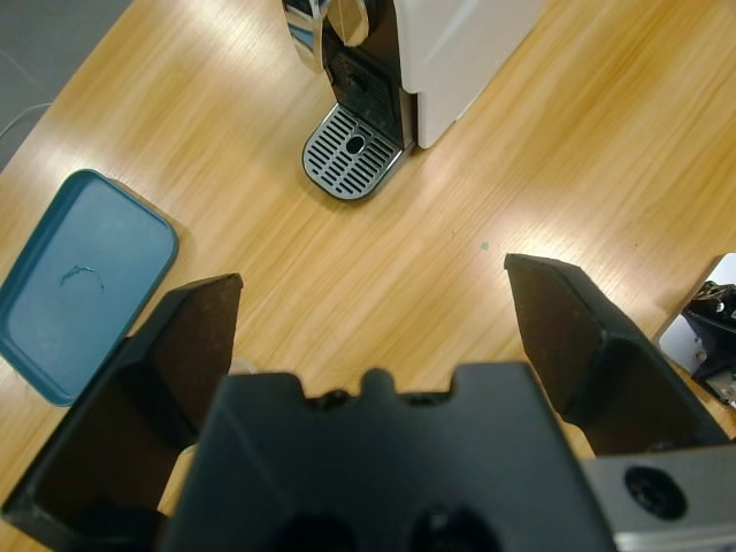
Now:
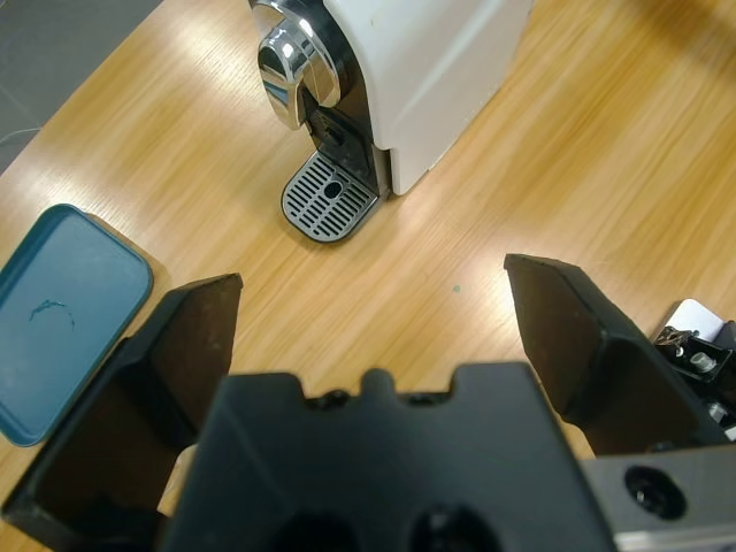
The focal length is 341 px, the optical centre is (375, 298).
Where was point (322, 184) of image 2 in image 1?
[344, 139]
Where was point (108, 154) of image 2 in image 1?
[126, 117]
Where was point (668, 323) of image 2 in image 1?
[709, 278]
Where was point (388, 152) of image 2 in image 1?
[415, 97]
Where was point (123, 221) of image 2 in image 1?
[145, 185]
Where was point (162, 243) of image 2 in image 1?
[185, 206]
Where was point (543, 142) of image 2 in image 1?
[579, 86]
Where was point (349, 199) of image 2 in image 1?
[372, 154]
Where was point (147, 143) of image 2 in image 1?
[164, 103]
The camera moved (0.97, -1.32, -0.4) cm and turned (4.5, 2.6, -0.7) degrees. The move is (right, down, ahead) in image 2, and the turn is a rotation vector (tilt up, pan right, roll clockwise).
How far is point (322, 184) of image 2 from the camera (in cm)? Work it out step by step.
Same point in image 1: (344, 139)
Lens distortion: small
Without the rotation = (344, 139) rotated by (-4.5, -2.6, 0.7) degrees = (331, 169)
Shift in y = 169 - 184 = -15 px
Pixels from centre = 169 - 298 = -129 px
Depth = (focal length · move down - pixels from centre · move ahead) / shift = (341 · (-1.32) - (-129) · (-0.4)) / (-15) = (-450.12 - 51.6) / (-15) = -501.72 / (-15) = 33.4 cm
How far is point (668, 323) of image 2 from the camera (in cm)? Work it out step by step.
Same point in image 1: (709, 278)
Lens distortion: small
Without the rotation = (709, 278) rotated by (-4.5, -2.6, 0.7) degrees = (680, 309)
Shift in y = 309 - 323 = -14 px
Pixels from centre = 309 - 298 = 11 px
Depth = (focal length · move down - pixels from centre · move ahead) / shift = (341 · (-1.32) - 11 · (-0.4)) / (-14) = (-450.12 - (-4.4)) / (-14) = -445.72 / (-14) = 31.8 cm
